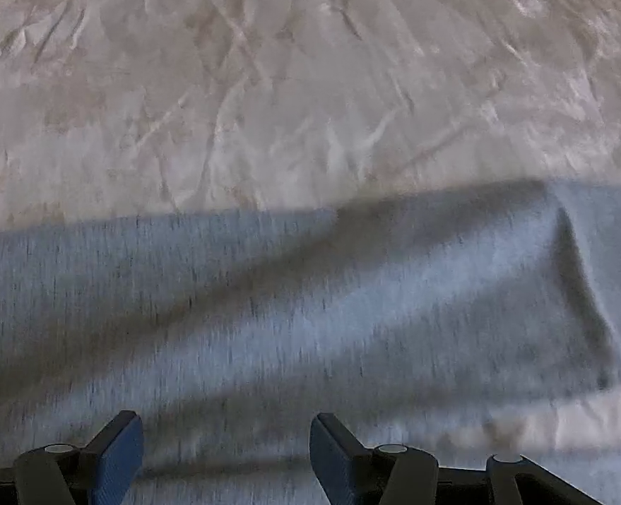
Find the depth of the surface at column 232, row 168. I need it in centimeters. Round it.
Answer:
35 cm.
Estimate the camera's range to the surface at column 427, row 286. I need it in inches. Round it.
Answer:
12 in.
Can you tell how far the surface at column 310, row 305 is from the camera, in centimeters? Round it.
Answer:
30 cm.
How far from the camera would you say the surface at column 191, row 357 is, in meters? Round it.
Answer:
0.27 m.
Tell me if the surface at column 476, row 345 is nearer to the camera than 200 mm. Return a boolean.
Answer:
False
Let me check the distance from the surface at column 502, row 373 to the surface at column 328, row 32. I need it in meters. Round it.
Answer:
0.32 m.
